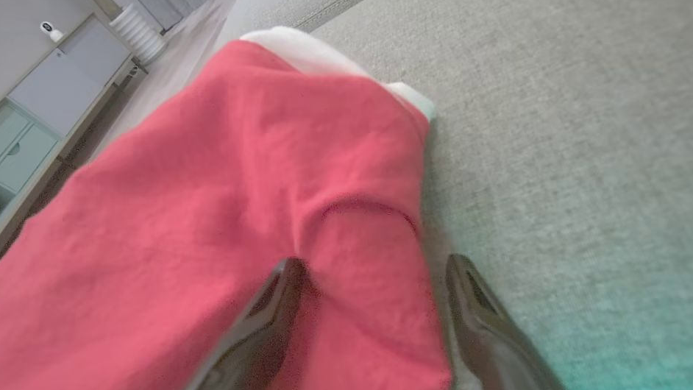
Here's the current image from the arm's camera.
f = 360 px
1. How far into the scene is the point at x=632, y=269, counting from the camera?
The point at x=632, y=269 sits about 0.07 m away.
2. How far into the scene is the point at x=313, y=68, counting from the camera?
The point at x=313, y=68 sits about 0.12 m away.
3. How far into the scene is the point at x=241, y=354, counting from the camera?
The point at x=241, y=354 sits about 0.07 m away.
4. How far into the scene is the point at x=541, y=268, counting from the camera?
The point at x=541, y=268 sits about 0.08 m away.
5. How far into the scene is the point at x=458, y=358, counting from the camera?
The point at x=458, y=358 sits about 0.08 m away.
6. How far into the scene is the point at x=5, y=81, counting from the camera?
The point at x=5, y=81 sits about 2.29 m away.
